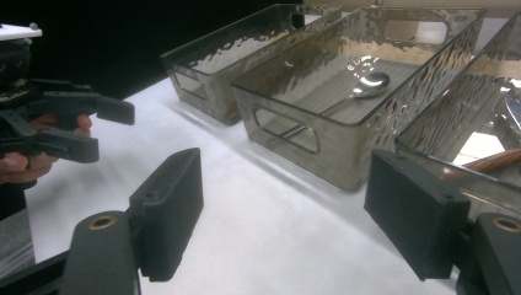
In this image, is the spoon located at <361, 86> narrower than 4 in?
yes
